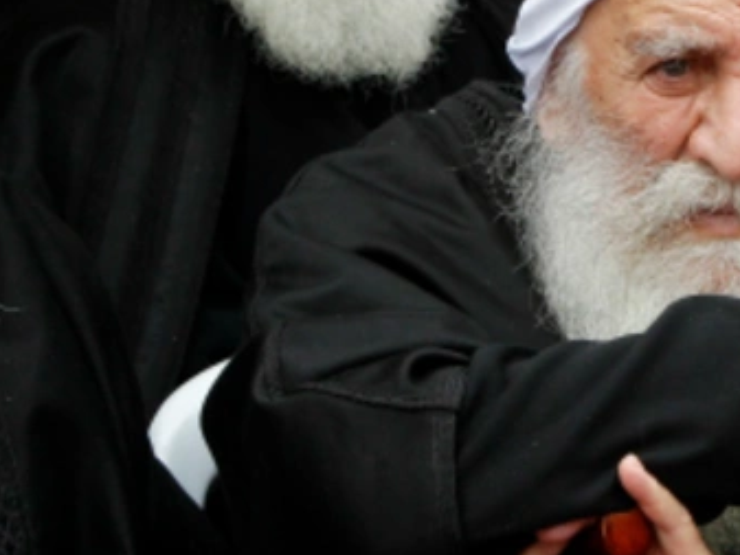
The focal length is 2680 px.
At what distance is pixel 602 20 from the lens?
3.86m

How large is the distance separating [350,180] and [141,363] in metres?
1.23

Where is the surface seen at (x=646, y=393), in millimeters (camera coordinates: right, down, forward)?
(325, 137, 3148)

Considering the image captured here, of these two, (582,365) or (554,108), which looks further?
(554,108)

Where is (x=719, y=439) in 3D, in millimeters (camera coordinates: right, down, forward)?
(407, 189, 3121)

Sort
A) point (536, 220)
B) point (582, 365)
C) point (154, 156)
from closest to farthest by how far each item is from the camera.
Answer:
point (582, 365) < point (536, 220) < point (154, 156)

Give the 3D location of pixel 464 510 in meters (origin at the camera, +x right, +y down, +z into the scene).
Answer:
(0.11, 0.27, 3.17)

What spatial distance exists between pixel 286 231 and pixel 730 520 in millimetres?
710

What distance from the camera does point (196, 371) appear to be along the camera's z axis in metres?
4.93

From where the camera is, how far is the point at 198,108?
5241 millimetres

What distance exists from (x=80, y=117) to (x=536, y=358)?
2166 mm

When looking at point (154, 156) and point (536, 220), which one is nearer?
point (536, 220)

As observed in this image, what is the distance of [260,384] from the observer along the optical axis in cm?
338

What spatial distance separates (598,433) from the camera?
314 centimetres

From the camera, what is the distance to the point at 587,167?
3.77 metres

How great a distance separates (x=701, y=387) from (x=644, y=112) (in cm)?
72

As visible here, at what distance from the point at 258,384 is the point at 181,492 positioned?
504 mm

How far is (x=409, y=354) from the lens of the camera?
3295 mm

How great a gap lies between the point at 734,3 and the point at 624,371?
822 millimetres

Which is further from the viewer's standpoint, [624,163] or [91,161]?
[91,161]

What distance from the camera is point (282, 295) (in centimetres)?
353

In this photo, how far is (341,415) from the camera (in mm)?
3259

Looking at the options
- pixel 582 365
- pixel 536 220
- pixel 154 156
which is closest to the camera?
pixel 582 365
